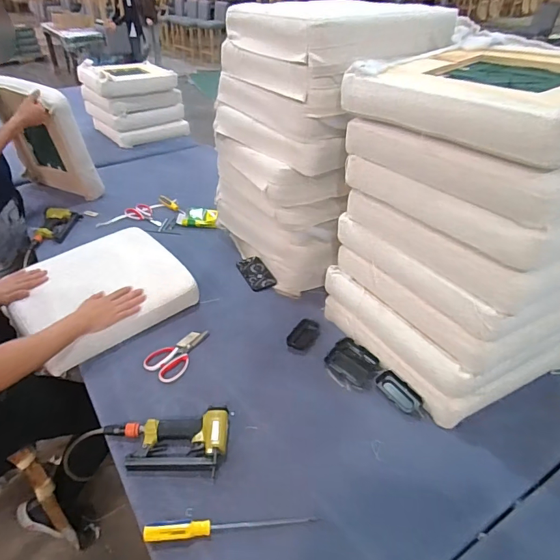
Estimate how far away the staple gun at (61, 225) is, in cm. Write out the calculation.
Edge pixels: (66, 208), (51, 240)
True size across the view ~ 13.8 cm
Size in pixels = sqrt((66 - 51)**2 + (240 - 208)**2) = 35 px
Focal length ~ 420 px
Depth = focal length * true size / size in pixels = 420 * 13.8 / 35 = 165.6 cm
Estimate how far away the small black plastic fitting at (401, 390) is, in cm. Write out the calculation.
Edge pixels: (379, 374), (420, 414)
True size across the view ~ 13.3 cm
Size in pixels = sqrt((420 - 379)**2 + (414 - 374)**2) = 57 px
Depth = focal length * true size / size in pixels = 420 * 13.3 / 57 = 98.0 cm
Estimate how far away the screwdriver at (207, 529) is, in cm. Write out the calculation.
Edge pixels: (142, 538), (318, 518)
True size across the view ~ 31.3 cm
Size in pixels = sqrt((318 - 142)**2 + (538 - 518)**2) = 177 px
Depth = focal length * true size / size in pixels = 420 * 31.3 / 177 = 74.3 cm
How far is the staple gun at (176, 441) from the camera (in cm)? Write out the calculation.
Edge pixels: (126, 456), (225, 455)
True size across the view ~ 20.6 cm
Size in pixels = sqrt((225 - 126)**2 + (456 - 455)**2) = 99 px
Depth = focal length * true size / size in pixels = 420 * 20.6 / 99 = 87.4 cm
